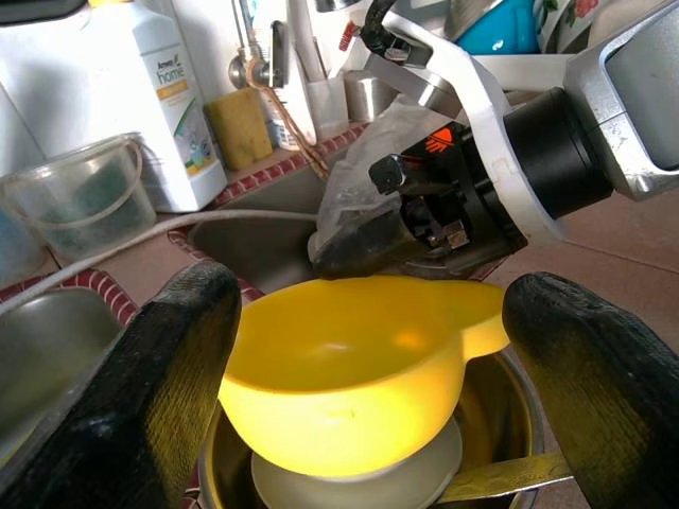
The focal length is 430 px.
Operator: Please give distance of the surface at (206,31) from the surface at (555,260). Reply in plain English.
Robot: Estimated: 47.9 cm.
Operator: Depth reading at the surface at (474,471)? Reply in plain English.
Robot: 17.9 cm, roughly.
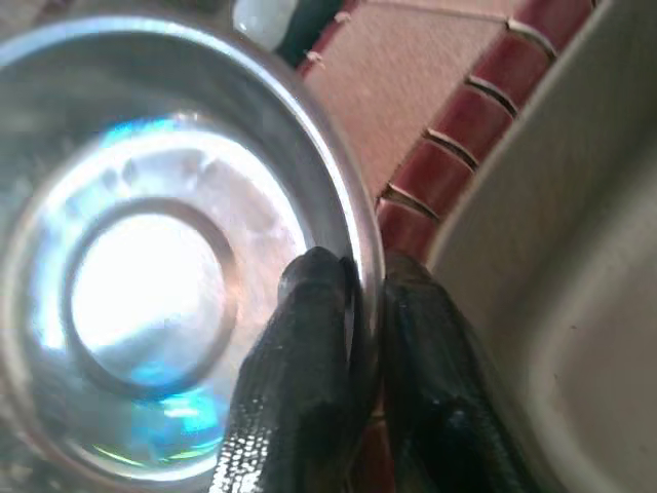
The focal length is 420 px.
Operator: Please give distance of the surface at (167,168) from the surface at (446,346). Reply in plain English.
Robot: Estimated: 10.8 cm.
Operator: Depth reading at the surface at (551,73)? Reply in plain English.
Robot: 11.8 cm, roughly.
